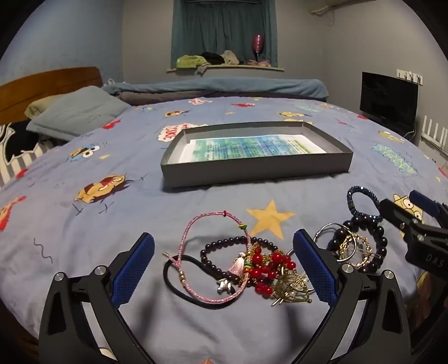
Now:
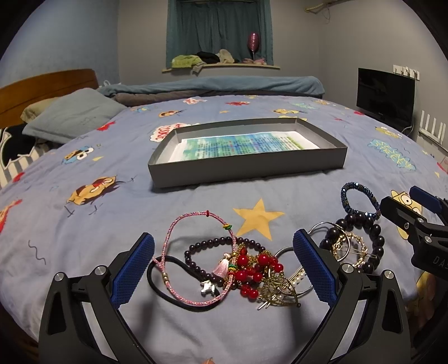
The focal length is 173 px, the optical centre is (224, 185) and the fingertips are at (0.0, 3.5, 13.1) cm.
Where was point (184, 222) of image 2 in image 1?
[200, 222]
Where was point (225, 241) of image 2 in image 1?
[239, 240]
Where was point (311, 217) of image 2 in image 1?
[320, 219]
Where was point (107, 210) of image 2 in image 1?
[118, 208]
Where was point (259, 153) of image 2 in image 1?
[269, 156]
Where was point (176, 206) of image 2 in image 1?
[189, 205]
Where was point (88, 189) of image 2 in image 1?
[96, 187]
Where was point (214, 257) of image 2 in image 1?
[229, 256]
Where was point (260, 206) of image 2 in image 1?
[271, 207]
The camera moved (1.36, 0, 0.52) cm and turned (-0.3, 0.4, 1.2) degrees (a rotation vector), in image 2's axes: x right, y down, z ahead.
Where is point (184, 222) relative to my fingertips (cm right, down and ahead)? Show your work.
Match in image 1: (200, 222)
Lens distortion: small
Without the rotation = (200, 222) rotated by (0.3, -0.4, -1.2) degrees = (200, 222)
Shift in x = 200 − 184 = 16 px
Pixels from centre = 200 − 224 = -24 px
Depth = (focal length × move right − pixels from centre × move ahead) / shift = (173 × 1.36 − (-24) × 0.52) / 16 = (235.28 − (-12.48)) / 16 = 247.76 / 16 = 15.5 cm
Right of the camera ≈ -3.7 cm
Down from the camera ≈ 3.5 cm
Offset = (right, down, depth) − fingertips = (-3.7, 3.5, 15.5) − (0.0, 3.5, 13.1) = (-3.7, 0.0, 2.4) cm
Between the fingers? no
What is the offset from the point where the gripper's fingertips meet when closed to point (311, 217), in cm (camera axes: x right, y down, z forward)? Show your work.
Match in image 1: (320, 219)
Lens distortion: too large to triangulate
Estimated depth ≈ 16.2 cm
Right of the camera ≈ 9.1 cm
Down from the camera ≈ 3.4 cm
Offset = (right, down, depth) − fingertips = (9.1, 3.4, 16.2) − (0.0, 3.5, 13.1) = (9.1, -0.1, 3.1) cm
Between the fingers? no
